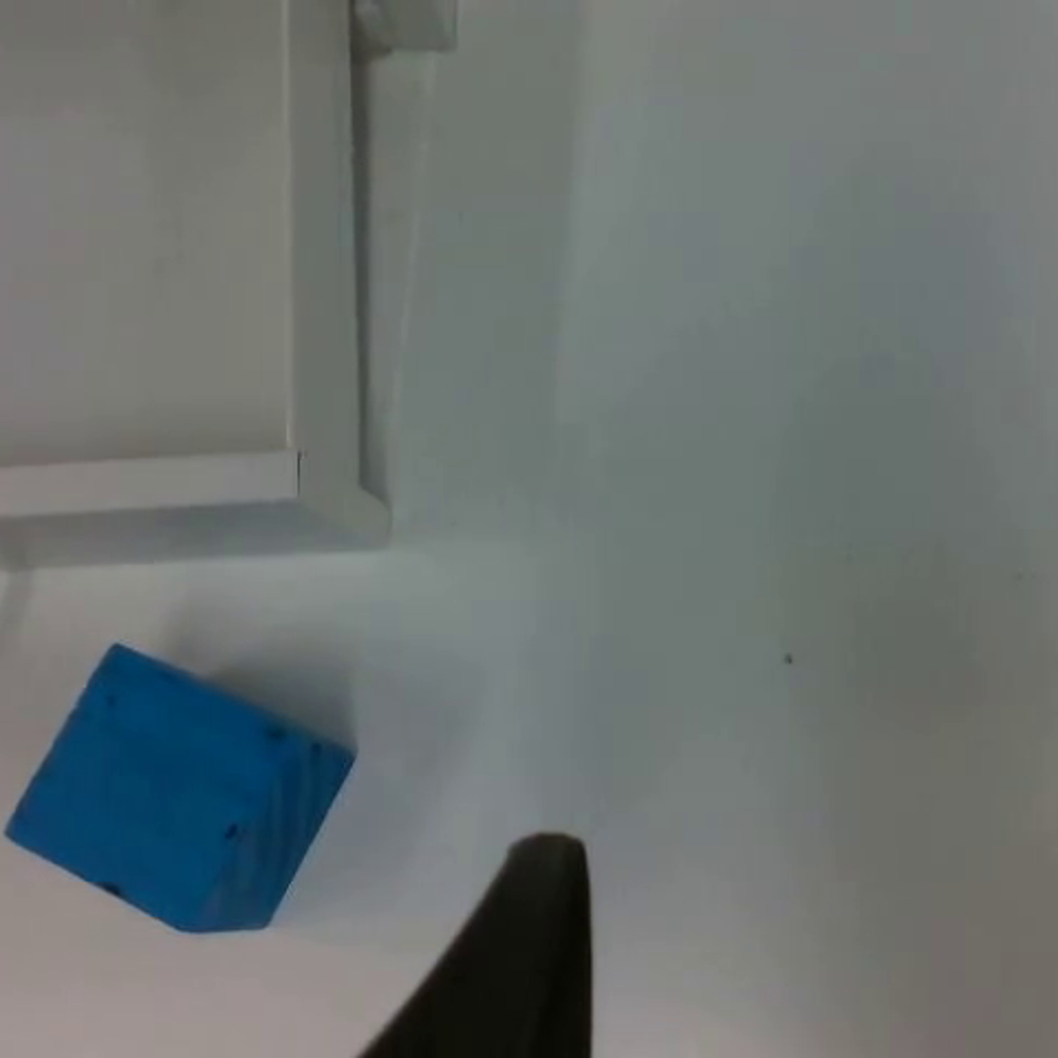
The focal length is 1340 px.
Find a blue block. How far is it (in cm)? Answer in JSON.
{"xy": [175, 794], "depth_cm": 30.1}
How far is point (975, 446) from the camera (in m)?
0.359
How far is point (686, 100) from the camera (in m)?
0.393
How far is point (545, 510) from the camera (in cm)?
36.5
